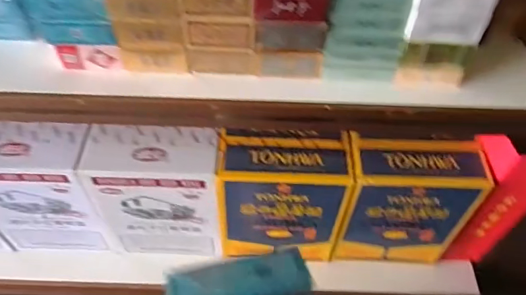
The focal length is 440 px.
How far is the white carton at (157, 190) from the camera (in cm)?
88.5
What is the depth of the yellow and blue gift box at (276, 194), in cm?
90.4
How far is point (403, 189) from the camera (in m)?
0.867
